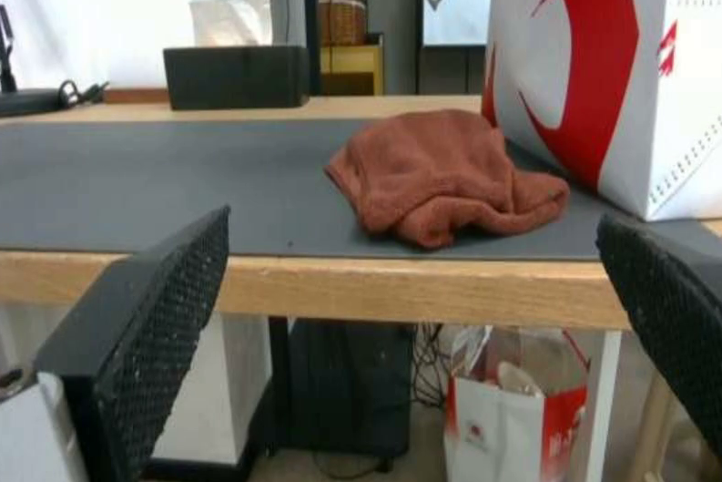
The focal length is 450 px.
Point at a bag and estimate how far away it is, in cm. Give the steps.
Location: (505, 405)
Endpoints: (446, 413), (579, 422)
Span in pixels = √((579 - 446)² + (422 - 413)²) = 133 px
Physical span ≈ 27.0 cm
Distance = focal length · physical span / span in pixels = 450 · 27.0 / 133 = 91.4 cm
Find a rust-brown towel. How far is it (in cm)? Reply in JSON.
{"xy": [420, 175], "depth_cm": 25.2}
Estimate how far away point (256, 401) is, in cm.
123.5
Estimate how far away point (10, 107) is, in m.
0.753
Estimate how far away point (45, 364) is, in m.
0.072
